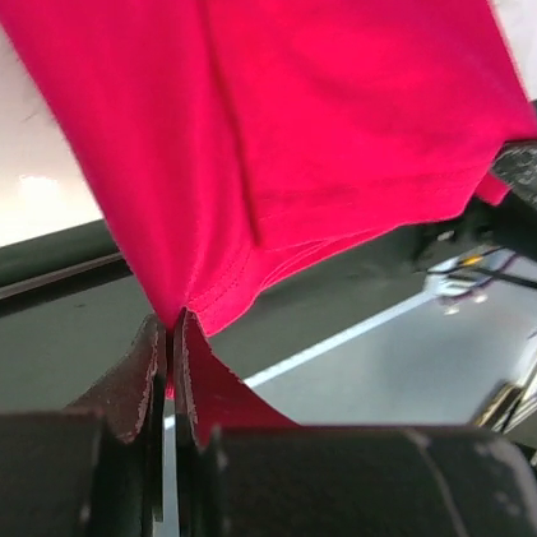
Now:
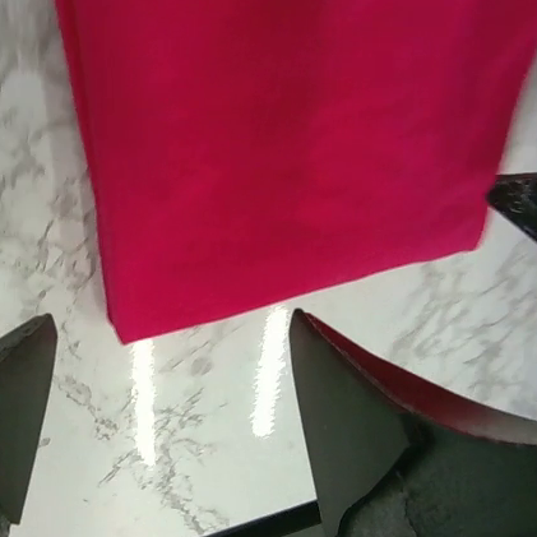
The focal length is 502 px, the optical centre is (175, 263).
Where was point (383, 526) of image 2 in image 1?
on the gripper
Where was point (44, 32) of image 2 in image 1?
out of view
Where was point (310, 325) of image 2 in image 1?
on the gripper
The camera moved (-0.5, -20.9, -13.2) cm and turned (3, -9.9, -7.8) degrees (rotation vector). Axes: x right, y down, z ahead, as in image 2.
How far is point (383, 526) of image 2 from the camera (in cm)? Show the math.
Same point in image 1: it moves with the camera, so can't triangulate
Depth ≈ 8.3 cm
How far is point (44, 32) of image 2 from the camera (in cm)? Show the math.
Same point in image 1: out of view, so can't triangulate
Depth ≈ 16.6 cm
